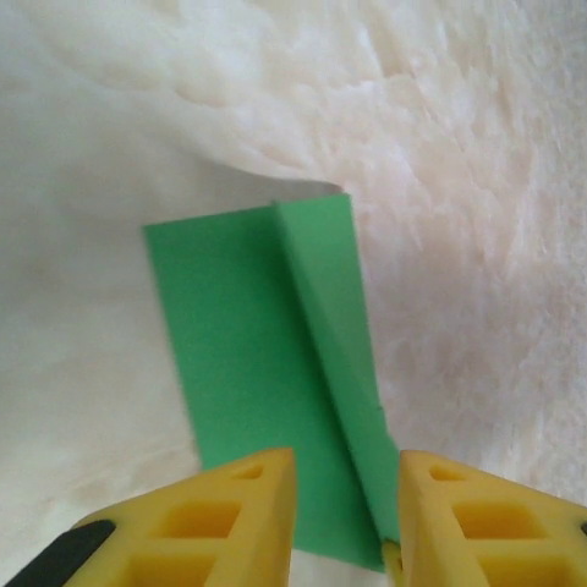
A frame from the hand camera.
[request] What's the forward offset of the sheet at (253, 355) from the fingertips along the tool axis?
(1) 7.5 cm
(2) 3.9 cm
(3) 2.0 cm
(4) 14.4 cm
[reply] 1
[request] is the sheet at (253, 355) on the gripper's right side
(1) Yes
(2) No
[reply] 2
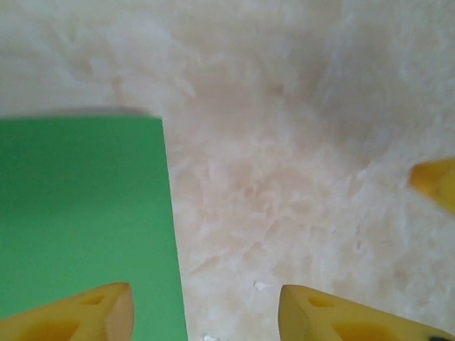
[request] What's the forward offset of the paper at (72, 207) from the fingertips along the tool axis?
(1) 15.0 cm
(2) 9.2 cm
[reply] 2
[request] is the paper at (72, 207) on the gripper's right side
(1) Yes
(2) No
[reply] 2
